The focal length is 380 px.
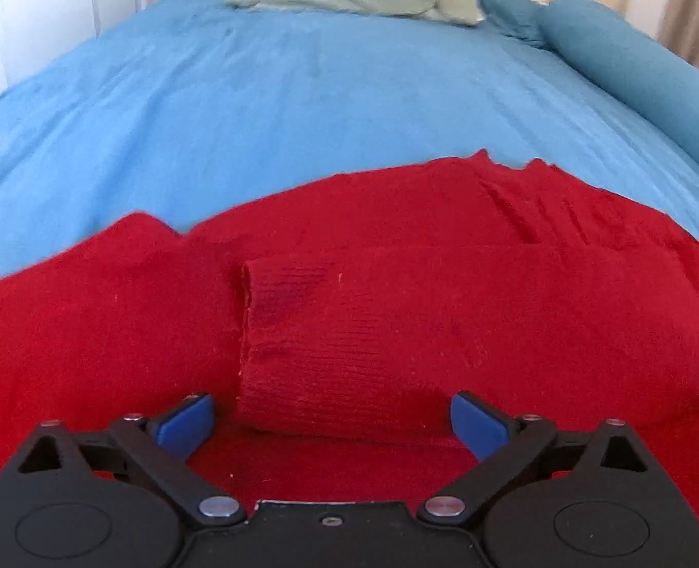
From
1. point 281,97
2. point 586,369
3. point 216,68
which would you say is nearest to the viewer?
point 586,369

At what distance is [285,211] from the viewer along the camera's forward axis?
0.207 meters

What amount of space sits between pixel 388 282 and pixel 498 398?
0.226 feet

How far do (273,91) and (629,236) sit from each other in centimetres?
34.5

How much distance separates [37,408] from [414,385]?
0.512ft

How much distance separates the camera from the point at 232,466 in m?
0.119

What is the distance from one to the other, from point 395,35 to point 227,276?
0.636 m

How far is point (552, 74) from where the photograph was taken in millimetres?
618

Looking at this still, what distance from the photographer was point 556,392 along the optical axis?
5.61 inches

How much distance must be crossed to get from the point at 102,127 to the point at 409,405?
331 millimetres

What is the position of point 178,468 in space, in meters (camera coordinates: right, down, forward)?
(-0.036, 0.038, 0.067)

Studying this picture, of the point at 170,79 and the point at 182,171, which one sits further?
the point at 170,79

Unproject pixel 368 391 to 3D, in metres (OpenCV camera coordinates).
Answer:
(0.007, 0.039, 0.136)

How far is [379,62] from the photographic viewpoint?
44.6cm

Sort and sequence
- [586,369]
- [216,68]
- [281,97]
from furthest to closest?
[216,68], [281,97], [586,369]

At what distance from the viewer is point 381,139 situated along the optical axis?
11.29 inches

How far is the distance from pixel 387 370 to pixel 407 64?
465mm

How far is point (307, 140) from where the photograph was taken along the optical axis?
0.271m

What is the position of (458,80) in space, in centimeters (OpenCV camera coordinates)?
(14.7, -27.2, 44.2)

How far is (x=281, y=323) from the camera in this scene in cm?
15.2

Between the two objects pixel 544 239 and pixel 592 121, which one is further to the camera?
pixel 592 121

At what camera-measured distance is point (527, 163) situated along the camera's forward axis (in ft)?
0.976

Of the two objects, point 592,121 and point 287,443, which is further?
point 592,121
